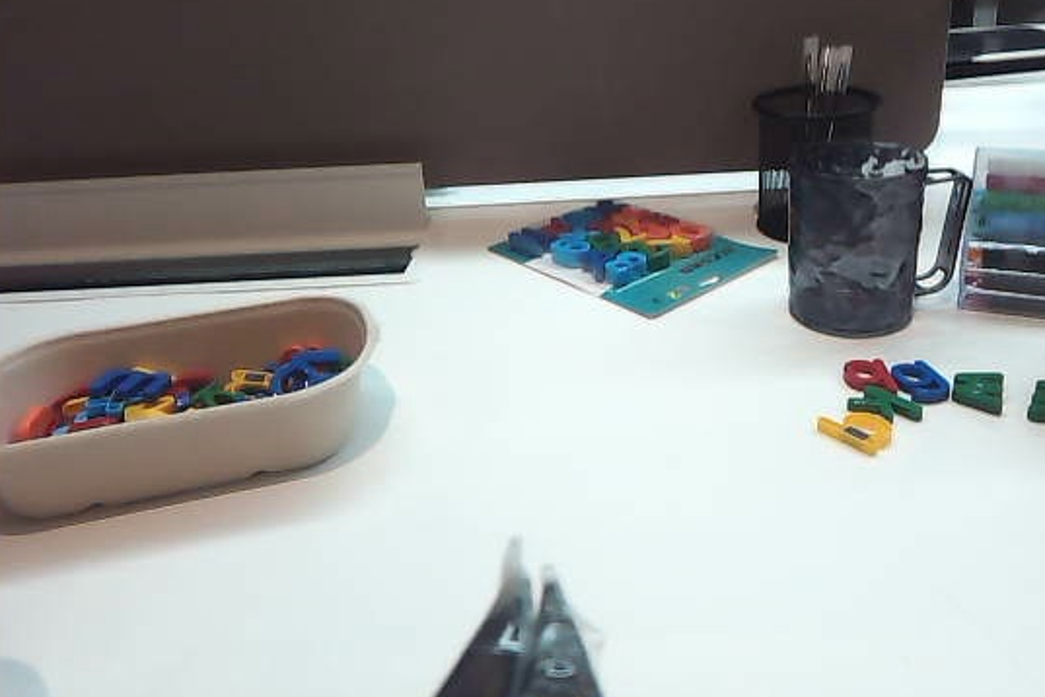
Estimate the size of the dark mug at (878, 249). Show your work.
True size ~ 10.9 cm
Opposite edges: (876, 334), (881, 145)
Size in pixels = sqrt((881 - 876)**2 + (334 - 145)**2) = 189 px
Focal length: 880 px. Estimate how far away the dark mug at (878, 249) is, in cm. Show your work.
Distance from the camera = focal length * true size / size in pixels = 880 * 10.9 / 189 = 50.8 cm
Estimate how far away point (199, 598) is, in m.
0.344
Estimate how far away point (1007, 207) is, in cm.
57.1
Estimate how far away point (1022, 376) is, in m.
0.457
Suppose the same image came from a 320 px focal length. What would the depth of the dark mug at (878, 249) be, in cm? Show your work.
Distance from the camera = focal length * true size / size in pixels = 320 * 10.9 / 189 = 18.5 cm
